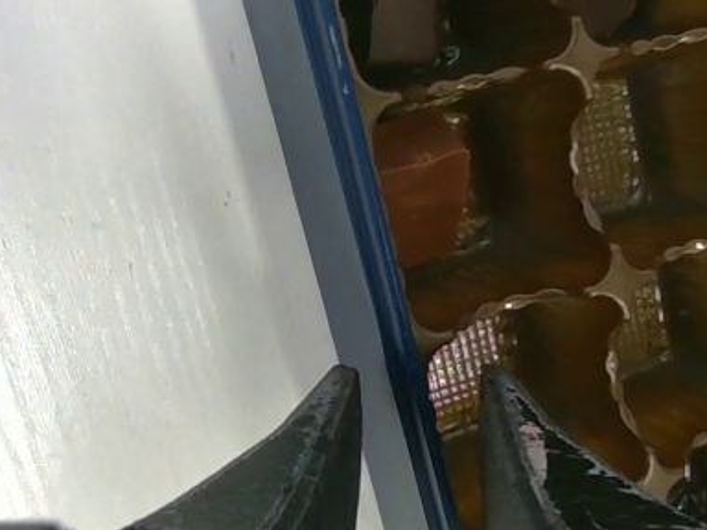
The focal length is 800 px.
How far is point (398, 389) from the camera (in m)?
0.13
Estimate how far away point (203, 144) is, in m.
0.17
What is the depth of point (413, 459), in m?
0.13
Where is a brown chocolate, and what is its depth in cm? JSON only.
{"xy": [418, 142], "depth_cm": 14.9}
